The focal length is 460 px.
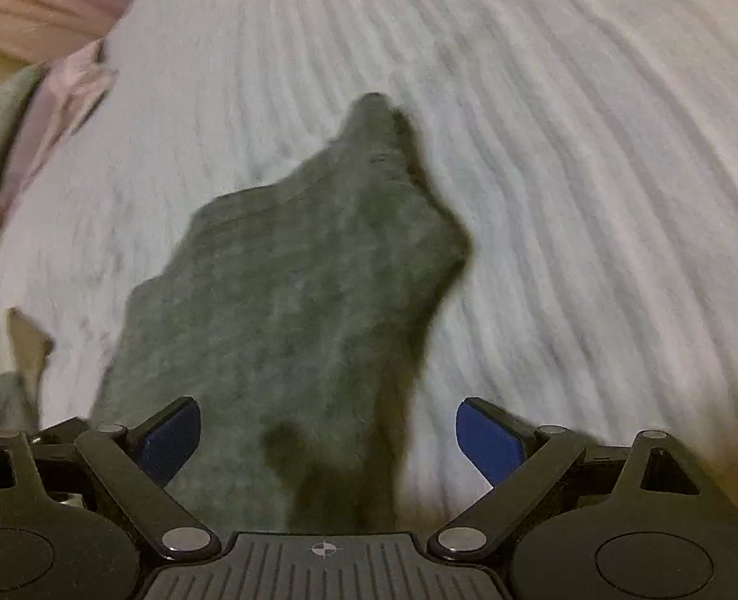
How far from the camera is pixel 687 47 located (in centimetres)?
10.9

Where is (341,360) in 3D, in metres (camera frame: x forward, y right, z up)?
(0.169, -0.010, -0.022)

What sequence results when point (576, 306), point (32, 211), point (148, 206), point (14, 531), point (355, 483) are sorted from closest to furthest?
point (14, 531)
point (576, 306)
point (355, 483)
point (148, 206)
point (32, 211)

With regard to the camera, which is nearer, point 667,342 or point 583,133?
point 667,342

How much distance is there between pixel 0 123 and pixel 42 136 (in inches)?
5.97

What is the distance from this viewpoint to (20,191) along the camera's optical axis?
2.487ft

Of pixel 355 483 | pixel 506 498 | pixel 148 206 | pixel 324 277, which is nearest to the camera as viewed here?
pixel 506 498

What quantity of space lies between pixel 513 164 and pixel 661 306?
69 millimetres

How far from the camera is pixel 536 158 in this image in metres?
0.14

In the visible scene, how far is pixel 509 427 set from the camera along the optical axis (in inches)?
4.09

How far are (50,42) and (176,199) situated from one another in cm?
154.5

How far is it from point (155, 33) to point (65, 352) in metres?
0.50

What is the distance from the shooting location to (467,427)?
126mm

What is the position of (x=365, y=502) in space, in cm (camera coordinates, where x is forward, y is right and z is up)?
(14.6, 0.0, -6.6)

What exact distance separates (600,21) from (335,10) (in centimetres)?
17.5

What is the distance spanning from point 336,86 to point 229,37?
8.00 inches

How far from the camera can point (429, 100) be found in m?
0.18

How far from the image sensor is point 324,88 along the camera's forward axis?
239 millimetres

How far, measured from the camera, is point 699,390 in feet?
0.31

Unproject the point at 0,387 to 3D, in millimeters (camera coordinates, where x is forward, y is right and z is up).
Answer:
(573, -575, -141)

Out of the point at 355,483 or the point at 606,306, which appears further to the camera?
the point at 355,483

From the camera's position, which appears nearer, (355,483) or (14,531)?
(14,531)

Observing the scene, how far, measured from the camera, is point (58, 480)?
7.2 cm
